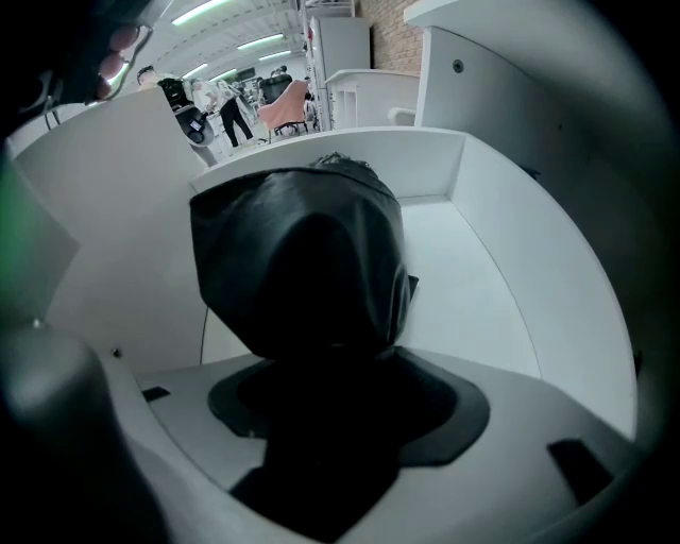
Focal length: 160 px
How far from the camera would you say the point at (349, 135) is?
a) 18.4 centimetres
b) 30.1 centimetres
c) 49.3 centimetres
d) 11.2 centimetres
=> d)
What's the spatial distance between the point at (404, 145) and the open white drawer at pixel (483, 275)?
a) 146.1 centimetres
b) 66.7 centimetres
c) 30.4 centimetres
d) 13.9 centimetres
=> d)
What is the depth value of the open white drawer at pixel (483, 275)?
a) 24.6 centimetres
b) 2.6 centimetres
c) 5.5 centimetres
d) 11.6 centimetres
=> d)
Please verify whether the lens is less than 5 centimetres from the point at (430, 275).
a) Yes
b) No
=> b)
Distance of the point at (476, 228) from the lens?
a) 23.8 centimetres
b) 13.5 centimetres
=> b)
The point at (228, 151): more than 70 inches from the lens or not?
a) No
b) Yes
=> b)
